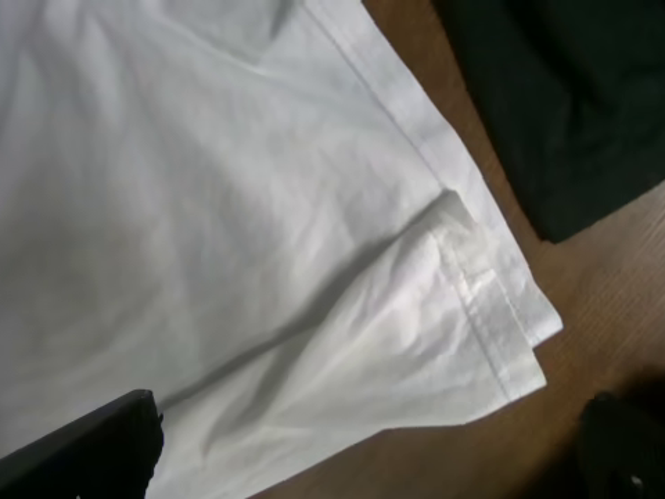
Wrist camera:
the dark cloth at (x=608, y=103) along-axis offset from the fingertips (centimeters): 13.2
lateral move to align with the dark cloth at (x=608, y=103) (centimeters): right 10.4
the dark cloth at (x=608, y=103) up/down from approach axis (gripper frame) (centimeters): up 4.8
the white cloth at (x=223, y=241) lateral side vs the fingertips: left
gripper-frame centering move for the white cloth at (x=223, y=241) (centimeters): left 7.5, down 2.2
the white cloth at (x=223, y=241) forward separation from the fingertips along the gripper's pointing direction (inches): 5.5
